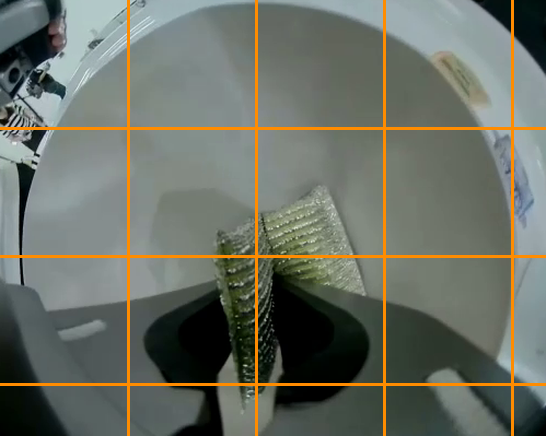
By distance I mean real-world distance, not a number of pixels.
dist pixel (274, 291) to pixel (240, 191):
6.6cm
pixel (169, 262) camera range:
11.2cm
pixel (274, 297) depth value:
9.7cm
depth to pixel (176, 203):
10.6cm
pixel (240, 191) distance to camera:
10.4cm
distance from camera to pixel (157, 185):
10.4cm
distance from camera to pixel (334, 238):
11.0cm
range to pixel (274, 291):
9.8cm
